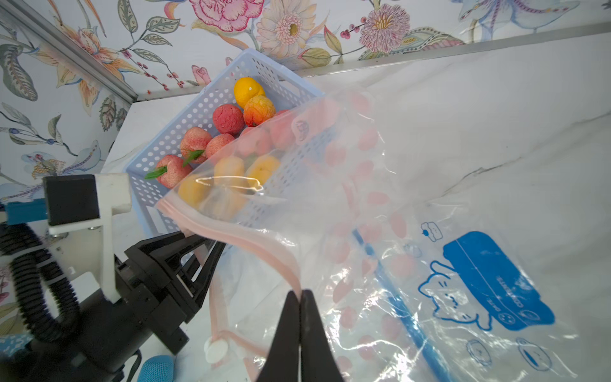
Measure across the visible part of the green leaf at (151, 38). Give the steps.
Real span ~ 5.6 cm
Endpoints: (142, 38), (166, 39)
Apparent span = sqrt((166 - 142)**2 + (39 - 38)**2) = 24 px
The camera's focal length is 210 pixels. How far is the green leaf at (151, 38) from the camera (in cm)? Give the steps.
Distance from the camera = focal length * real span / apparent span = 210 * 5.6 / 24 = 49.0 cm
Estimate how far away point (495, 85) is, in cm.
34.7
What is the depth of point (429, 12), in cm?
39.1
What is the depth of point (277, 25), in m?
0.439
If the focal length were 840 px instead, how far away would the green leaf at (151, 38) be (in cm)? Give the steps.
Distance from the camera = focal length * real span / apparent span = 840 * 5.6 / 24 = 196.0 cm
